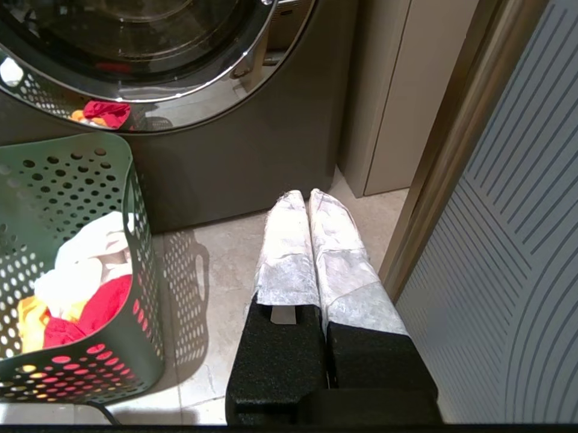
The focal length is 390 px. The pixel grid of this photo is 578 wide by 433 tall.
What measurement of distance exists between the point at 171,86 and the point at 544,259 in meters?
0.532

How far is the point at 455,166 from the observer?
402 millimetres

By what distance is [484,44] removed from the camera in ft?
0.992

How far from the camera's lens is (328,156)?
83.0 centimetres

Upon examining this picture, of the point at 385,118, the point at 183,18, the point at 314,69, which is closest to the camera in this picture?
the point at 183,18

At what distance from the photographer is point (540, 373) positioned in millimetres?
364

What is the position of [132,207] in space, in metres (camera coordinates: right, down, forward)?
(-0.227, -0.013, 0.551)

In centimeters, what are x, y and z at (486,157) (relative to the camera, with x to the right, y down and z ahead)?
(18.7, -5.6, 37.2)

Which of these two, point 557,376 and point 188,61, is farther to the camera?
point 188,61

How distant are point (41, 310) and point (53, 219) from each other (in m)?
0.185

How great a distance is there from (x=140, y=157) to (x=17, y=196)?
0.728ft

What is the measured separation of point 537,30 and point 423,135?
1.756ft

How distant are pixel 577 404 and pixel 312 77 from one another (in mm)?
555

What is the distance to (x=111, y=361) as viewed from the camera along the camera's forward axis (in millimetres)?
479

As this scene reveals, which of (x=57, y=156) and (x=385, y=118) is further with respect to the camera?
(x=385, y=118)

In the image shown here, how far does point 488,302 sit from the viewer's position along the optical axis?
41.8 cm

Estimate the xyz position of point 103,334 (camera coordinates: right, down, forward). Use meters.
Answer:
(-0.208, 0.133, 0.421)

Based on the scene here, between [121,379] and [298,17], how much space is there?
0.587m

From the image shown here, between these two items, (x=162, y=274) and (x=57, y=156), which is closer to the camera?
(x=57, y=156)

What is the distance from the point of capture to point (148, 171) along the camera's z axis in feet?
2.336

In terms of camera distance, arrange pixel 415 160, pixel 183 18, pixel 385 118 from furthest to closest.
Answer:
pixel 415 160 → pixel 385 118 → pixel 183 18

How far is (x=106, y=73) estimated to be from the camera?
56.5cm

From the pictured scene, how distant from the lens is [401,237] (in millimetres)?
507
